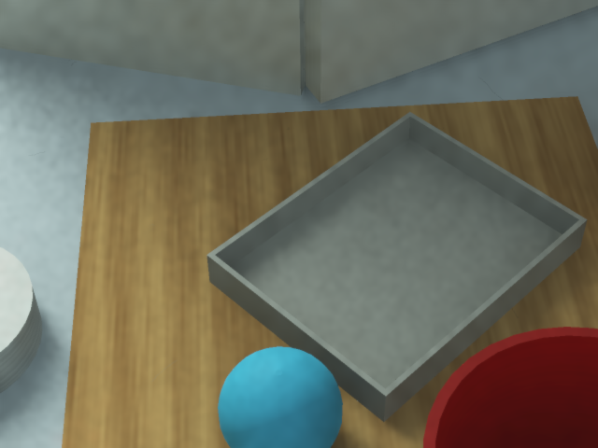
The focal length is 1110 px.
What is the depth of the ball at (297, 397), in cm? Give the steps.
True size ~ 3.8 cm
Opposite edges: (220, 397), (340, 397)
Apparent size = 340 - 220 = 120 px
Distance = focal length * true size / apparent size = 1110 * 3.8 / 120 = 35.1 cm
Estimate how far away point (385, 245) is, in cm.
42.6
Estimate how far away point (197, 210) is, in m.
0.44
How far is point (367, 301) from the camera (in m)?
0.41
